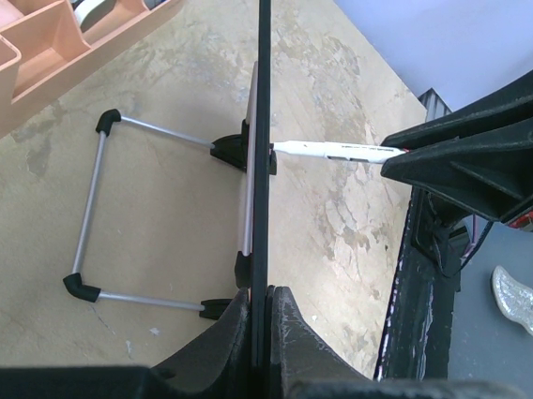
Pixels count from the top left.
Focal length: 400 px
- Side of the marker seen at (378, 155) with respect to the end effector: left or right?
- Right.
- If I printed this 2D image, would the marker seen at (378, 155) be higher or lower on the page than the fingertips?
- Higher.
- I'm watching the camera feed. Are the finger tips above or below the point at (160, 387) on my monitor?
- Above.
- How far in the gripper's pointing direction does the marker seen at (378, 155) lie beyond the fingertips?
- 10.8 centimeters.
